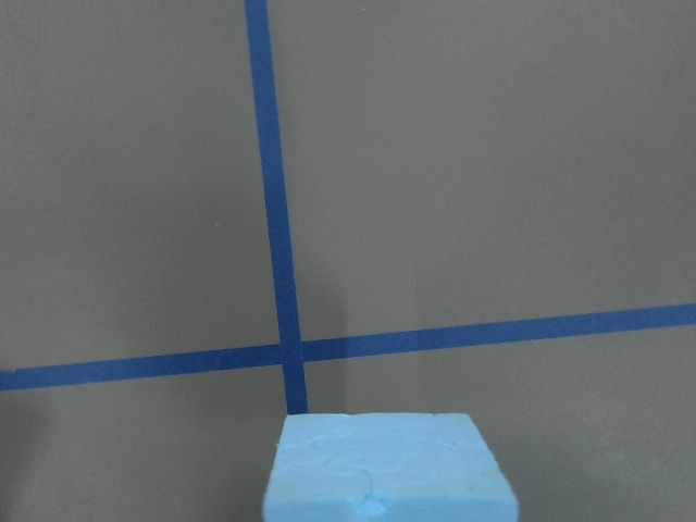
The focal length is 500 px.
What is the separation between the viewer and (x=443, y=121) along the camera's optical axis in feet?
0.769

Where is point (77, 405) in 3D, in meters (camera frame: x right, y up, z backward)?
(-0.129, -0.068, -0.241)

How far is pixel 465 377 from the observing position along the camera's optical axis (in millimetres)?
243

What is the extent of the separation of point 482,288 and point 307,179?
0.097 meters

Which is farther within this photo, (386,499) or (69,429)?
(69,429)

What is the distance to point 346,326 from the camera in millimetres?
240

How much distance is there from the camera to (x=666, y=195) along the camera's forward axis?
238 mm

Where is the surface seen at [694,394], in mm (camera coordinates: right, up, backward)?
(169, -64, -245)

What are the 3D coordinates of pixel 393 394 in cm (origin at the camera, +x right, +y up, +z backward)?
(2.2, -6.3, -24.3)

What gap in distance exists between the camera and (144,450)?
24.3 cm

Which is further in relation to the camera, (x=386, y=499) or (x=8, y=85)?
(x=8, y=85)

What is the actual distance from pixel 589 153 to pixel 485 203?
54 millimetres

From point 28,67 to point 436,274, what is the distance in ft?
0.693

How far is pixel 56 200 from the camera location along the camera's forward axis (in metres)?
0.235

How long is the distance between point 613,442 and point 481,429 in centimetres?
6.6

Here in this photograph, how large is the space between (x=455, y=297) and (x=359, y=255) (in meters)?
0.050

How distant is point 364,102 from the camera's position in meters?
0.233

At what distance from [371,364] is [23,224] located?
0.176 meters

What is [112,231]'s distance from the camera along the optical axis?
23.6 cm

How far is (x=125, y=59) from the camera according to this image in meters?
0.231
